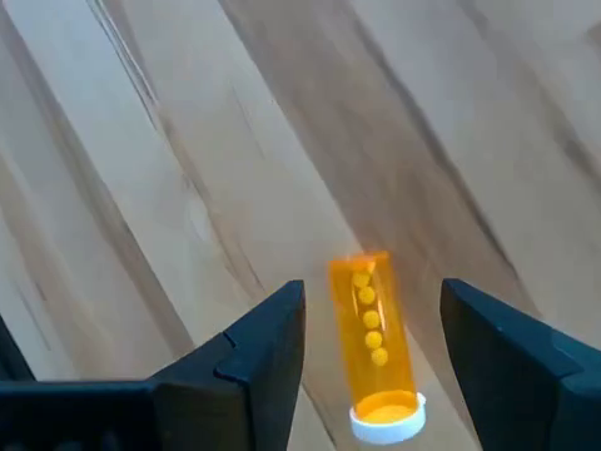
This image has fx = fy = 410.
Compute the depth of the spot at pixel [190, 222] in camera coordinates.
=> 7.1 inches
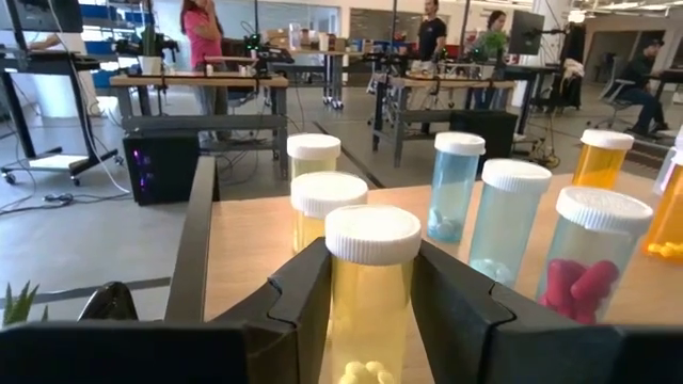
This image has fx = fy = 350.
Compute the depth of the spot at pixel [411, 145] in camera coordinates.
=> 155.7 inches
